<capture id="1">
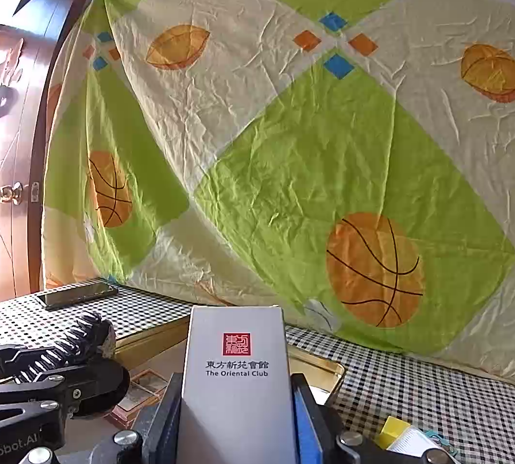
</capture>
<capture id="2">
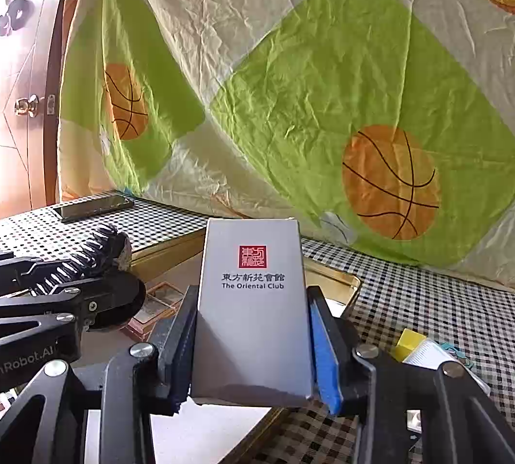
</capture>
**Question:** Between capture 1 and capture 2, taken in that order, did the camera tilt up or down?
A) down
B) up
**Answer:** A

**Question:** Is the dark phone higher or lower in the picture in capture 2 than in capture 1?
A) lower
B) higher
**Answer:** B

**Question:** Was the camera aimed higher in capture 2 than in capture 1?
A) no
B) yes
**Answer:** A

